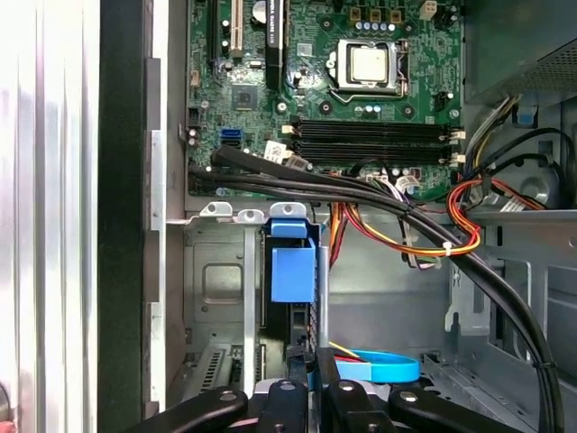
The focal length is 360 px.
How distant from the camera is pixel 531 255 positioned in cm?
24.0

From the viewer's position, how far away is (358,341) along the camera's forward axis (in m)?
0.335

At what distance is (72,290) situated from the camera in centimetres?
31.9

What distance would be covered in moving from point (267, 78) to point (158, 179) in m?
0.153

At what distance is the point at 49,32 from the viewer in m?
0.315

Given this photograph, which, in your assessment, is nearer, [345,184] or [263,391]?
[263,391]

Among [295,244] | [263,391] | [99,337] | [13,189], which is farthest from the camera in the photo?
[13,189]

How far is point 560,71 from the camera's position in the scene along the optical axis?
263 millimetres

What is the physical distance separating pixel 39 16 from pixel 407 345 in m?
0.451

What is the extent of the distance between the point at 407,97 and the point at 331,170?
0.326ft

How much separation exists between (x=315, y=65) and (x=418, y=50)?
9.6 cm

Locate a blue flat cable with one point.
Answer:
(383, 368)

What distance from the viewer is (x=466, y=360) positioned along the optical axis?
1.041 feet

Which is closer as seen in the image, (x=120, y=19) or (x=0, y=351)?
(x=120, y=19)

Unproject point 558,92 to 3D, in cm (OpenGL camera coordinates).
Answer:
(23.4, 11.2, -30.6)

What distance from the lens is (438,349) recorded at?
1.115 ft

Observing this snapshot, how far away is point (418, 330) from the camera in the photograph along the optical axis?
0.340 m

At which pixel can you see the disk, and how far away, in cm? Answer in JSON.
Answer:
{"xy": [290, 317], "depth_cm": 17.8}

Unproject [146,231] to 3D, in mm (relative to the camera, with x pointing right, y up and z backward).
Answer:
(-62, -4, -154)
